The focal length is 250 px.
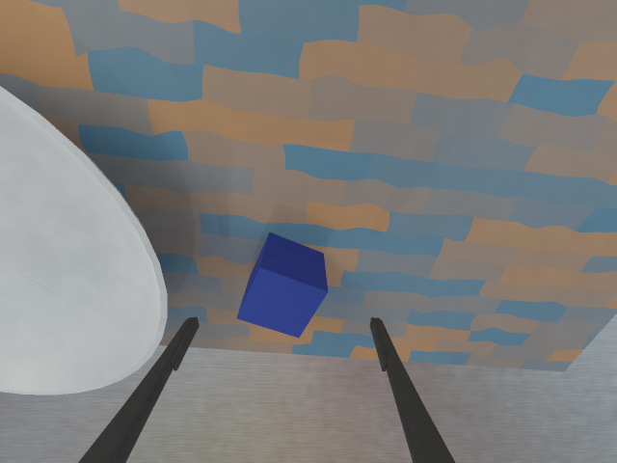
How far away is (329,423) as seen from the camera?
0.220 metres

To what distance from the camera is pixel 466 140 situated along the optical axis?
113mm

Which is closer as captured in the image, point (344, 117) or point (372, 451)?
point (344, 117)

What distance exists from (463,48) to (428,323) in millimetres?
147

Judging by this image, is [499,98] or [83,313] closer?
[499,98]

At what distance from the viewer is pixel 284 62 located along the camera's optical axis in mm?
99

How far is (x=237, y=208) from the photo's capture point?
4.99 inches

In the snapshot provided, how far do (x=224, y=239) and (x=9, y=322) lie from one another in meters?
0.139

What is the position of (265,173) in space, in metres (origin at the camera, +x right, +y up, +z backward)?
(-0.020, 0.027, -0.119)

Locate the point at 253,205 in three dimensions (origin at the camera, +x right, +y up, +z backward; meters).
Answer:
(-0.027, 0.013, -0.126)

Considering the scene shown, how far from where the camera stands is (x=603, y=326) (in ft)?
0.551

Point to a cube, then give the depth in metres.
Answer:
(284, 286), 0.110 metres

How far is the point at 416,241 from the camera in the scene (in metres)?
0.137

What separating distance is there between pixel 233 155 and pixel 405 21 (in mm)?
84

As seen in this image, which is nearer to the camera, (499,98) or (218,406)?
(499,98)

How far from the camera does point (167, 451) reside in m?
0.239

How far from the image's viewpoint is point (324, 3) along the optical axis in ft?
0.298

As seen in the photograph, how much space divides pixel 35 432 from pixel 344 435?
0.887ft
